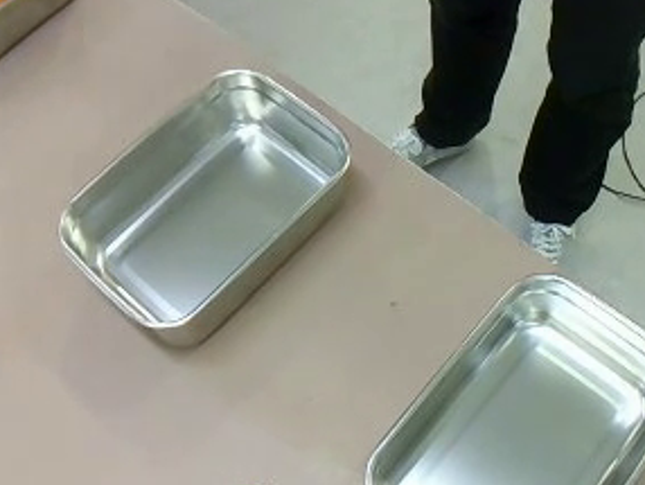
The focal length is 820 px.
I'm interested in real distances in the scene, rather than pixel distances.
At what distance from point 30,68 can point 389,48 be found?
1285 mm

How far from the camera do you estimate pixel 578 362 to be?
0.511 metres

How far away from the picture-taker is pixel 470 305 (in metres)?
0.543

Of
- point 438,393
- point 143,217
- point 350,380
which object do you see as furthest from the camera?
point 143,217

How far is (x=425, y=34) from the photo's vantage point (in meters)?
1.874

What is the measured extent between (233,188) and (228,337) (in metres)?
0.117

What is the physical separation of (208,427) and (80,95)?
1.013 ft

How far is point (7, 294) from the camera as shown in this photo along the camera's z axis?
1.890 feet

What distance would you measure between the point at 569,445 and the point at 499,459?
0.047 meters

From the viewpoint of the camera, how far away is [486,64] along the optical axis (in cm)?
135.2

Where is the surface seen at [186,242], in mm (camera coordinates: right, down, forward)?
(-99, 0, 584)

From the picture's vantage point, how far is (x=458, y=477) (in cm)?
48.8

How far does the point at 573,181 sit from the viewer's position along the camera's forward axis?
138.1 centimetres

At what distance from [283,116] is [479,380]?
0.777 ft

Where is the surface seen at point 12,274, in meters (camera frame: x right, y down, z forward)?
(-0.234, 0.022, 0.583)

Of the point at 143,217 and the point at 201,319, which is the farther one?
the point at 143,217

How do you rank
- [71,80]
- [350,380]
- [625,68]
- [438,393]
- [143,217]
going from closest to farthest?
[438,393] < [350,380] < [143,217] < [71,80] < [625,68]

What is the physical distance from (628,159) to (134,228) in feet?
4.412

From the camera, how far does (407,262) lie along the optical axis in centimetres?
56.3

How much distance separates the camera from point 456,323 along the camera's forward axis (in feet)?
1.765

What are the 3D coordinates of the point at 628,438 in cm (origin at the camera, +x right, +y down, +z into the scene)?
(19.3, 12.6, 48.4)

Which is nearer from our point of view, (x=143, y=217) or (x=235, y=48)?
(x=143, y=217)

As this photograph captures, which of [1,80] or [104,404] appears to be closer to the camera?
[104,404]
